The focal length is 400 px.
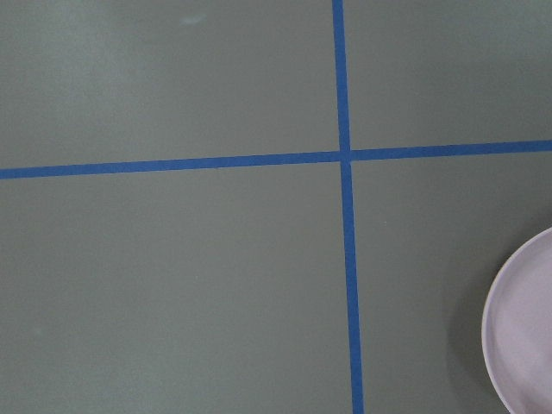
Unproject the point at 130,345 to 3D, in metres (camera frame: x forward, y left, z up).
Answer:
(0.388, 0.141, -0.132)

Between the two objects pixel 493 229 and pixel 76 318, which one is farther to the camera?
pixel 76 318

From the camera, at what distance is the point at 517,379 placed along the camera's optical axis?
35.0cm

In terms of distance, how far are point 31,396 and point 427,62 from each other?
1.652ft

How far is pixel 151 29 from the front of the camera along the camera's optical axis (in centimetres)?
40.2

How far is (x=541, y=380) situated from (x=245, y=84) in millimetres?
383

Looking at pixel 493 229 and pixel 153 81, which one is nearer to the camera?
pixel 493 229

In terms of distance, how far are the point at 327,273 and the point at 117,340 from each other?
213 millimetres

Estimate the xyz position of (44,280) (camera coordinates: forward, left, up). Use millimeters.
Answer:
(397, 230, -72)

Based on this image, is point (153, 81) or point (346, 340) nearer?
point (346, 340)

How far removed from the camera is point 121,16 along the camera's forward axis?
1.329 ft

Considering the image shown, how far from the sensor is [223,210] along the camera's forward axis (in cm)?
38.8

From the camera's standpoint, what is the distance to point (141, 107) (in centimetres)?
39.9

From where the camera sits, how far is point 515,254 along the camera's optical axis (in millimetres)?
336

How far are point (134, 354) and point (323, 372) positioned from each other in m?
0.181

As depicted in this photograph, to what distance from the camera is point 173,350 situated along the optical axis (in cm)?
38.4

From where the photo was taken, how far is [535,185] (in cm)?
36.8

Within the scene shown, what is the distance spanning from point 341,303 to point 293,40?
0.843ft

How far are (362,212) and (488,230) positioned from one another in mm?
116

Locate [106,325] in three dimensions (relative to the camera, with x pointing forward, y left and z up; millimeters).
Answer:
(390, 165, -114)

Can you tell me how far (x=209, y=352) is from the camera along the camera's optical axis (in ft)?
1.253
